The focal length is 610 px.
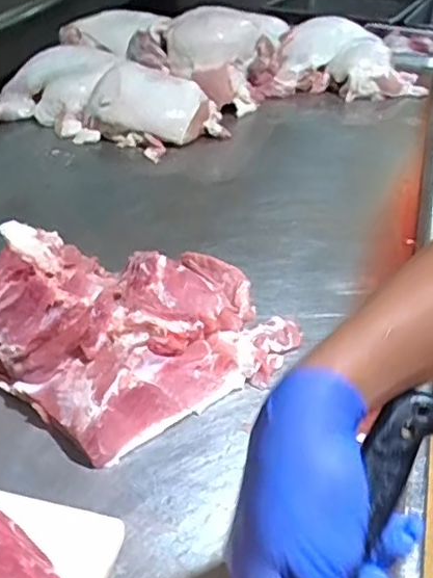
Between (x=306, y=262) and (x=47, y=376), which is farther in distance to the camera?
(x=306, y=262)

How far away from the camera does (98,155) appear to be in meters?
1.43

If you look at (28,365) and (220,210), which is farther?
(220,210)

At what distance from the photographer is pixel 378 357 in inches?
12.72

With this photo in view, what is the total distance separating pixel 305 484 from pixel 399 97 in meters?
1.57

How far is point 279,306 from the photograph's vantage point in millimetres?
990

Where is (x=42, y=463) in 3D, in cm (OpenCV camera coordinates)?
(-21.1, 21.0, 73.5)

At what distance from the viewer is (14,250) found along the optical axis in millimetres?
853

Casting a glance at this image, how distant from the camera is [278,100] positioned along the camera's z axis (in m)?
1.61

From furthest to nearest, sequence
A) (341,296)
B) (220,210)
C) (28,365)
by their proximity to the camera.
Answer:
(220,210)
(341,296)
(28,365)

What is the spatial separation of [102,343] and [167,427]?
0.448 ft

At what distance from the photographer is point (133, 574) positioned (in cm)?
63.6

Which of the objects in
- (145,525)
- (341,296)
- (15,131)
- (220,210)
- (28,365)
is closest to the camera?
(145,525)

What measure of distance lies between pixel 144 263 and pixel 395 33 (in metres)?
2.07

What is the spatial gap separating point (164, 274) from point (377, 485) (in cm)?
58.7

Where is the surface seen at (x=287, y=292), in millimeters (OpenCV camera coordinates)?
(116, 6, 1007)

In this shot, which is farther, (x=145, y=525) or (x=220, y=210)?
(x=220, y=210)

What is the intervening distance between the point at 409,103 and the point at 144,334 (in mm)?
1196

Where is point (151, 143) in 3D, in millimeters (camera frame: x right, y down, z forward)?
(-146, -323, 1386)

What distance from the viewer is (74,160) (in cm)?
143.3

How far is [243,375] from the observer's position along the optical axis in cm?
83.3

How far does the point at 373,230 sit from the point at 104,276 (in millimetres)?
529

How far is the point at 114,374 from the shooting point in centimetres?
75.3
